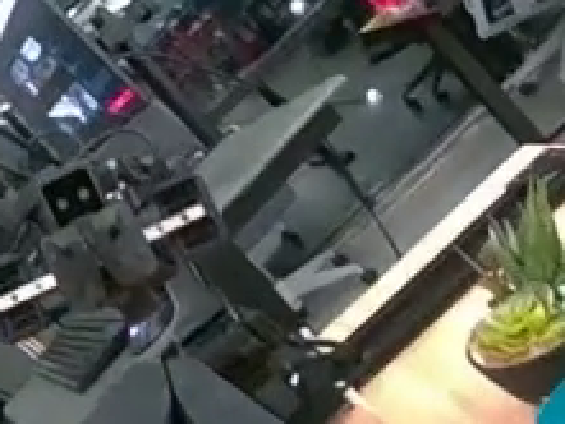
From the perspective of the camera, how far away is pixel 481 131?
157.19 inches

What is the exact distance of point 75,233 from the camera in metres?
0.56

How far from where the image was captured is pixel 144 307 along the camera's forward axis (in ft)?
2.30

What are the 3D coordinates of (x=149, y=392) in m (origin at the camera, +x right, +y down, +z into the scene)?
(-0.015, 0.020, 0.092)

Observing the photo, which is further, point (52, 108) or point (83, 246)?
point (52, 108)

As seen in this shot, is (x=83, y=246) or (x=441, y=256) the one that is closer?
(x=83, y=246)

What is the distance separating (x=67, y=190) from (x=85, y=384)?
2.566 feet

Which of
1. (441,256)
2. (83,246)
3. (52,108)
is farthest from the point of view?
(52,108)

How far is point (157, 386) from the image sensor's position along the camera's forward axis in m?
0.09

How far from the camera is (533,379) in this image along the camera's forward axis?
0.61 meters

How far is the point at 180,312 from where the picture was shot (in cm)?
80.1

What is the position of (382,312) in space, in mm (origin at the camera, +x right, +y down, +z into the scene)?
(100, 108, 924)

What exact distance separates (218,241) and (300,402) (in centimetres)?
29.0

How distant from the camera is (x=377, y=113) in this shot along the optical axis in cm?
429.2

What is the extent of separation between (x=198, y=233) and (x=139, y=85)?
2.734 feet

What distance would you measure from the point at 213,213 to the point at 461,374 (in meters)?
0.28

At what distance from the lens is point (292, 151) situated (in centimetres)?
143.8

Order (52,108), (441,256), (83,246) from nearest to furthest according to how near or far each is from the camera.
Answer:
(83,246) < (441,256) < (52,108)

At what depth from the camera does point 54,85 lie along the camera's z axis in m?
1.54

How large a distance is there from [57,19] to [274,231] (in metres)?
2.90

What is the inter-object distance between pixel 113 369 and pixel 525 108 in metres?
2.61

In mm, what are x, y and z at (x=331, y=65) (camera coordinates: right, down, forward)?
(200, -677, 4042)
